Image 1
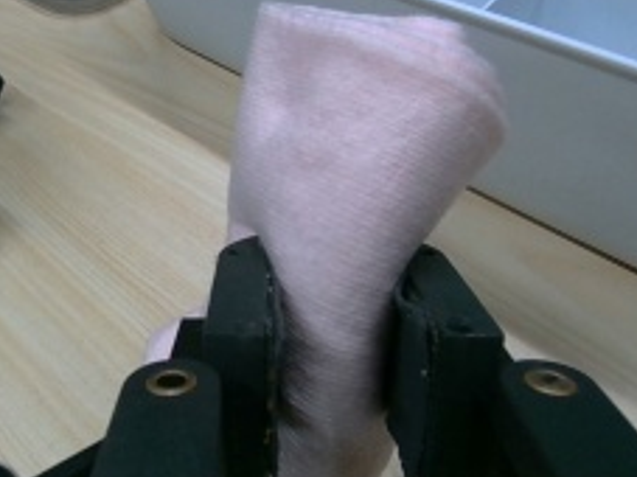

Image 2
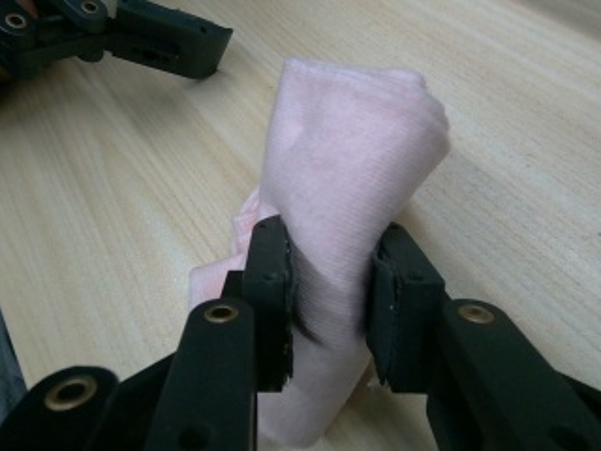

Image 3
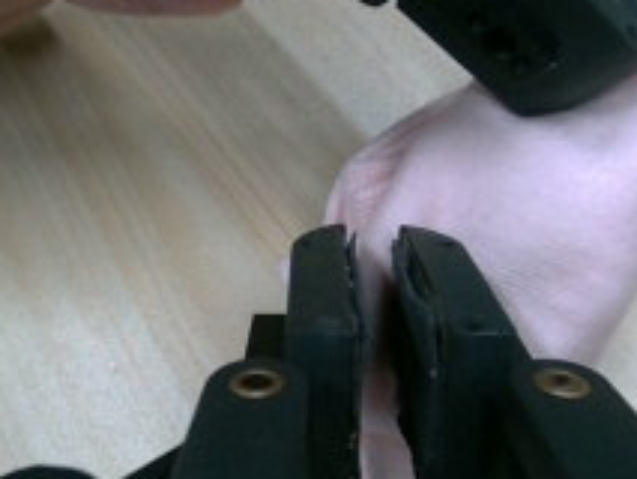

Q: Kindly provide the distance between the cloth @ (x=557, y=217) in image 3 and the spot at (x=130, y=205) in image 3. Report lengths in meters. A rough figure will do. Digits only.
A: 0.09
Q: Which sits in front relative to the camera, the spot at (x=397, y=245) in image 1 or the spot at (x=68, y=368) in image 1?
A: spot at (x=397, y=245) in image 1
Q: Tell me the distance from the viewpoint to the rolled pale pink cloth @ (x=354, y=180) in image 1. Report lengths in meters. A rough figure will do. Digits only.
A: 0.08
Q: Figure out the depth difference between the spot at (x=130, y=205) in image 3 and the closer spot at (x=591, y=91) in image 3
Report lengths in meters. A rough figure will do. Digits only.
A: 0.04
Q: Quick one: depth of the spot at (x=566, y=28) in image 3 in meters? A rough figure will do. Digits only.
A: 0.10
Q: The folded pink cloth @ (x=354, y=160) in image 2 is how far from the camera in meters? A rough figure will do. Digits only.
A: 0.08
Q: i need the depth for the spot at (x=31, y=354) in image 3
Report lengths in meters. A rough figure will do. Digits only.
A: 0.13
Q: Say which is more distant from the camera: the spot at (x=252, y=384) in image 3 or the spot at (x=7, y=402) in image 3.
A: spot at (x=7, y=402) in image 3
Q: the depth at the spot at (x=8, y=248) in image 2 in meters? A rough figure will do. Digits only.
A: 0.16
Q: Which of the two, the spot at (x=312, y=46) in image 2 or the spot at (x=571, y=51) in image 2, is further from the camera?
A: spot at (x=312, y=46) in image 2
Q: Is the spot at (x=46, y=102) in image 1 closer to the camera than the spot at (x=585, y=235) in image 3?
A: No
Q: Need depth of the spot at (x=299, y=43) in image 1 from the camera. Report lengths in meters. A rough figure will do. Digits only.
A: 0.09
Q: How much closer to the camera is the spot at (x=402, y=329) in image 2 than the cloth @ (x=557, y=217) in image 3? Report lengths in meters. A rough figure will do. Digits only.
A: 0.03
